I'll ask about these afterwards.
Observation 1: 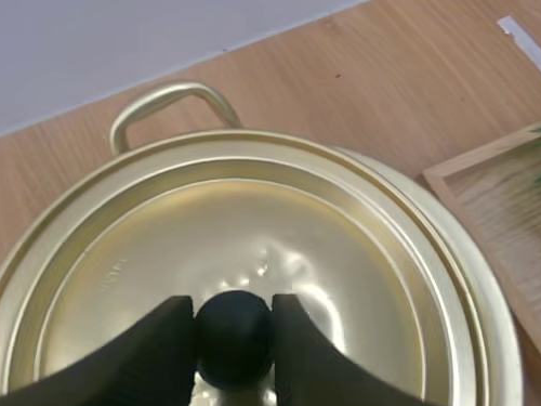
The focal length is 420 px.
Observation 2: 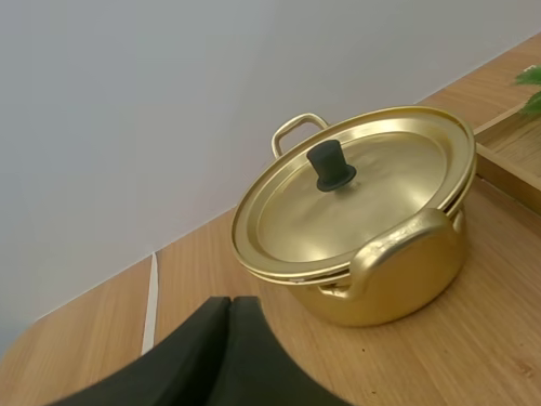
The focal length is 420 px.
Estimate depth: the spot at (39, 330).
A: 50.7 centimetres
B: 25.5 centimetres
A
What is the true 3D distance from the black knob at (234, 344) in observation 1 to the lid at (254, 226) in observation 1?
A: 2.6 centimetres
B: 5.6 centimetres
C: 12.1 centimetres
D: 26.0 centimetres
B
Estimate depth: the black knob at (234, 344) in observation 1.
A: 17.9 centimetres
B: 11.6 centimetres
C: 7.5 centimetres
B
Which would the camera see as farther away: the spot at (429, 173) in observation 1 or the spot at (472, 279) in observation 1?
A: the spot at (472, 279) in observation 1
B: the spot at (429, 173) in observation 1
B
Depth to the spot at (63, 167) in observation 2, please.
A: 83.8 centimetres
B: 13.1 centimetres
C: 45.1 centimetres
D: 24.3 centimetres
C
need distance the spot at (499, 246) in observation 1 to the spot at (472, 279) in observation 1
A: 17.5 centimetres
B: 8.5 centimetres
B
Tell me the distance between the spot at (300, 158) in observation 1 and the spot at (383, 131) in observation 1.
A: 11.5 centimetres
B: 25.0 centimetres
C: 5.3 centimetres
A
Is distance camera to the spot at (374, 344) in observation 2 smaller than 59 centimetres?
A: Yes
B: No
A
